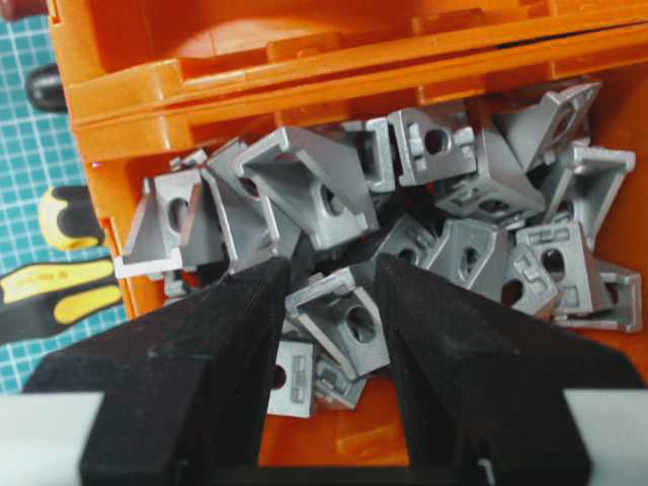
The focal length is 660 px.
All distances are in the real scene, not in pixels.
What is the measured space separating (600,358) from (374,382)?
5.16 inches

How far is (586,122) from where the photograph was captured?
0.205m

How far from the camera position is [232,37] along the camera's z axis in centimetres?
22.2

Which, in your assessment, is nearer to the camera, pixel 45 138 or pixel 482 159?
pixel 482 159

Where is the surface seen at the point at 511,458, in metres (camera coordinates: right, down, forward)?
(0.022, 0.023, 0.075)

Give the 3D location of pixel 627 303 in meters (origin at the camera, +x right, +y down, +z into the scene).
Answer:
(0.099, 0.016, 0.211)

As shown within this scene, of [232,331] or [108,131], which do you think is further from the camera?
[108,131]

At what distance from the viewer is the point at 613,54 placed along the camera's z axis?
0.575 ft

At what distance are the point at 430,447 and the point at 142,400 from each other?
5.6cm

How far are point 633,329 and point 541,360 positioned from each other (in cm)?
14.4

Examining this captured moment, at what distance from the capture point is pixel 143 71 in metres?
0.153

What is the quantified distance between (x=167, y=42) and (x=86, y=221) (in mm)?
76

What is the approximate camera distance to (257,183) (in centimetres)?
17.6

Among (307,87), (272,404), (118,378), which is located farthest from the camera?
(272,404)

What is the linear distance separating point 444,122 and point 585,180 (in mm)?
62

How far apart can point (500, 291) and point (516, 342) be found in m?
0.109

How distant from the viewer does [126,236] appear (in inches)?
7.49

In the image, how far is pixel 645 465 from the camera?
71 mm

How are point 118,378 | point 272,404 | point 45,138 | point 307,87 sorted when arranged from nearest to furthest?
point 118,378
point 307,87
point 272,404
point 45,138

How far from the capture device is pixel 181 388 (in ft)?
0.265

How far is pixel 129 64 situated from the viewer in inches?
7.69

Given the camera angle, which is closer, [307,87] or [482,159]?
[307,87]

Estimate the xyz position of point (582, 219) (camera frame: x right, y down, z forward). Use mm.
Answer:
(85, -11, 213)
